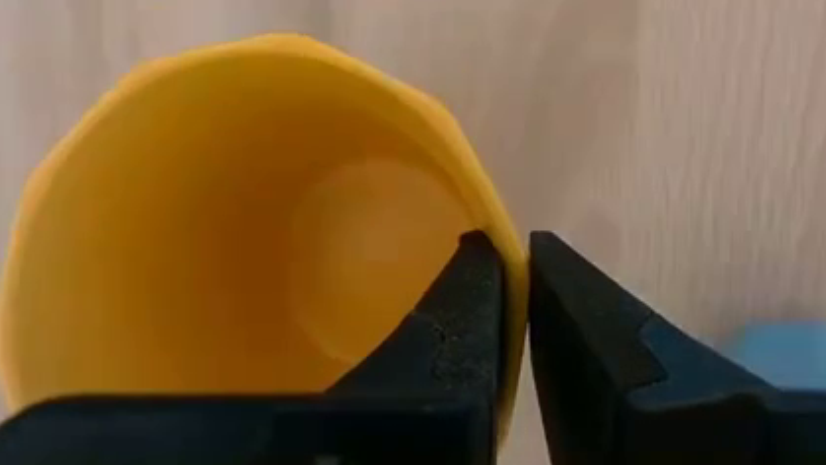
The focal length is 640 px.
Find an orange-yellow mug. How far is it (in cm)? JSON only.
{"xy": [257, 194], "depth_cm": 15.5}
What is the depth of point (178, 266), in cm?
14.0
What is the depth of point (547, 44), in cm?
21.0
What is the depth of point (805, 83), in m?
0.202
